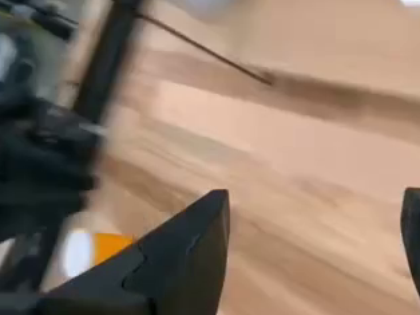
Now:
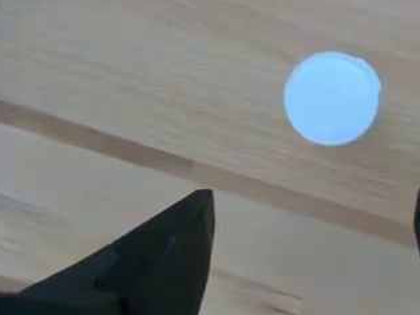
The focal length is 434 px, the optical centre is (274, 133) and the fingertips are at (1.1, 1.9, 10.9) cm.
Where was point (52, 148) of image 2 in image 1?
[268, 112]
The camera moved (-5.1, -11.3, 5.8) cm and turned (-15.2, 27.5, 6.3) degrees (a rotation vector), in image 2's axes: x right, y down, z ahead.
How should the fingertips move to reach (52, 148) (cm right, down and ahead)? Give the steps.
Same point in image 1: (268, 112)
Lens distortion: small
Without the rotation = (268, 112) rotated by (15.2, -27.5, -6.3) degrees = (22, -8)
Disparity in y = -8 - 148 = -156 px
Pixels from centre = -8 - 133 = -141 px
Depth = (focal length * move down - pixels from centre * move ahead) / disparity = (434 * (-11.3) - (-141) * 5.8) / (-156) = (-4904.2 - (-817.8)) / (-156) = -4086.4 / (-156) = 26.2 cm
Right of the camera = (x - centre x) * depth / focal length = (52 - 274) * 26.2 / 434 = -13.4 cm
Down from the camera = (y - centre y) * depth / focal length = (148 - 133) * 26.2 / 434 = 0.9 cm
Offset = (right, down, depth) - fingertips = (-13.4, 0.9, 26.2) - (1.1, 1.9, 10.9) = (-14.5, -1.0, 15.3) cm
Between the fingers? no
